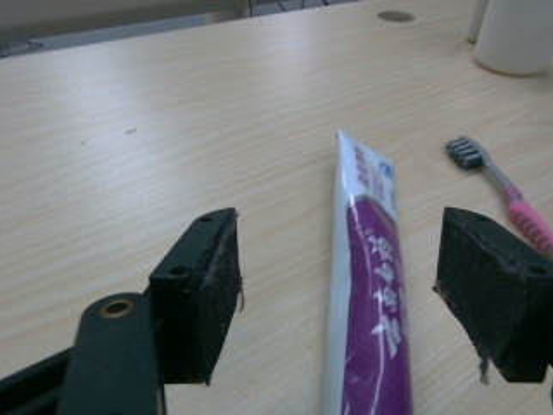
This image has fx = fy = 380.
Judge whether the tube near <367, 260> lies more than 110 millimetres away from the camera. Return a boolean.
True
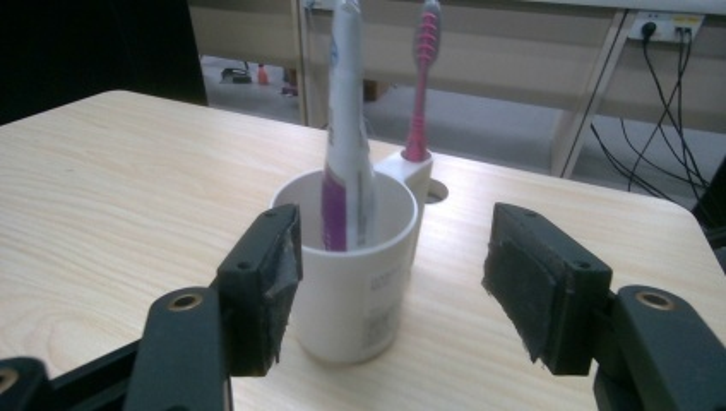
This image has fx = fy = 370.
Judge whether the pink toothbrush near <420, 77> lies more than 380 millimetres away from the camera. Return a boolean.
False
